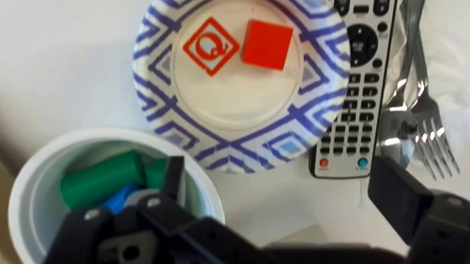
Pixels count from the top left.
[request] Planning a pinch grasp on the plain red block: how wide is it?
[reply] 3.2 centimeters
